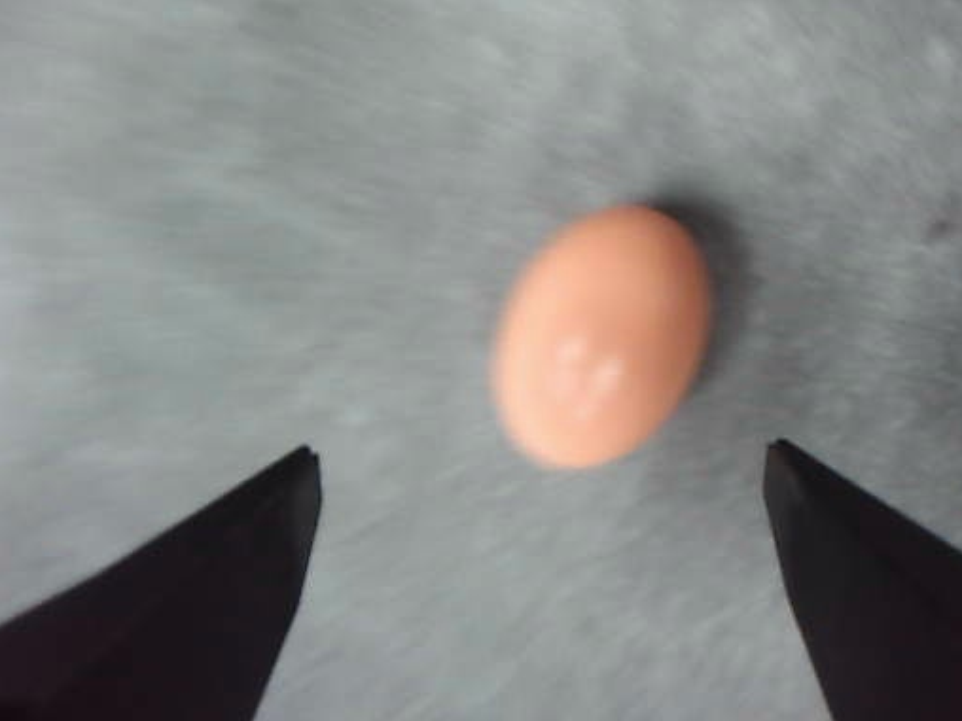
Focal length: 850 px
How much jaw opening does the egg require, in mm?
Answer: Somewhere near 44 mm.
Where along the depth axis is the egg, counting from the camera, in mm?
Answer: Around 173 mm.
